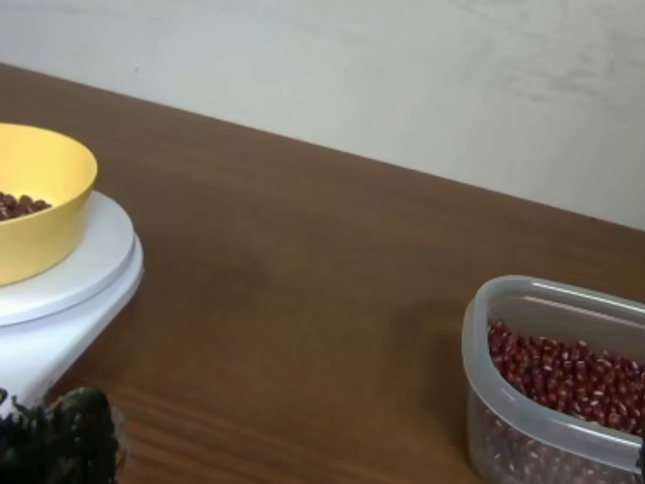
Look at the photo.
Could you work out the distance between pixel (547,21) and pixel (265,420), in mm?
Around 447 millimetres.
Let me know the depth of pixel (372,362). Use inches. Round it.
Somewhere near 14 inches.
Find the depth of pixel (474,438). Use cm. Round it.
About 29 centimetres from the camera.
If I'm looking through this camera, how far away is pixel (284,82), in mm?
613 millimetres or so.
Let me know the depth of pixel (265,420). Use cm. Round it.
That's 31 centimetres.
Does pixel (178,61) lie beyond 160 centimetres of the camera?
no
